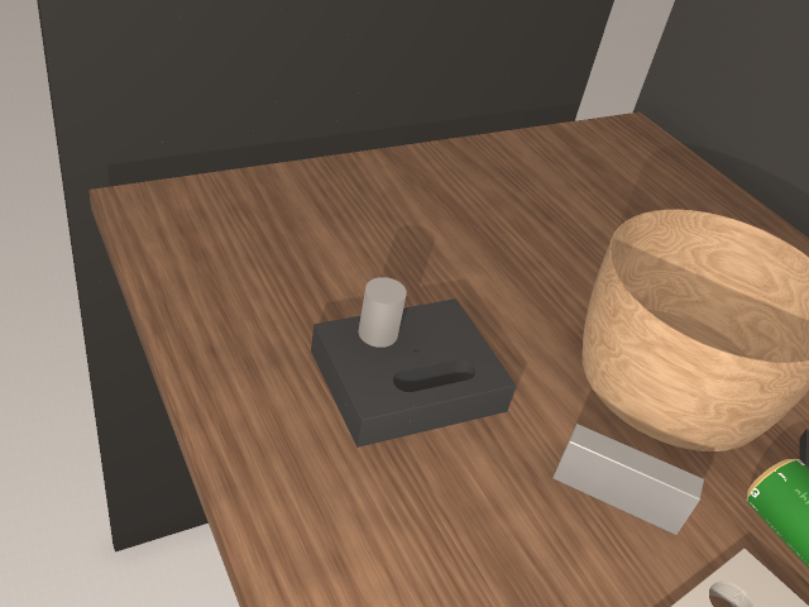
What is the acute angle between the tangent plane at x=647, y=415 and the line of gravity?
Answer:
11°.
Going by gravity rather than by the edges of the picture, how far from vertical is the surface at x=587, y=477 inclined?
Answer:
0°.
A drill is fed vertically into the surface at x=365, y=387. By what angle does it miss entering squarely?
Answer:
0°.
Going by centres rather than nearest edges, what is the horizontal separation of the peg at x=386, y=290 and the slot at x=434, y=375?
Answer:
7 cm.
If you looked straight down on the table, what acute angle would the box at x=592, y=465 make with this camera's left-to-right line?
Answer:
24°.
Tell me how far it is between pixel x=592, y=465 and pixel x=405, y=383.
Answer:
17 cm.
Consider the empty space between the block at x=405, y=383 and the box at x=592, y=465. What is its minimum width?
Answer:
6 cm.
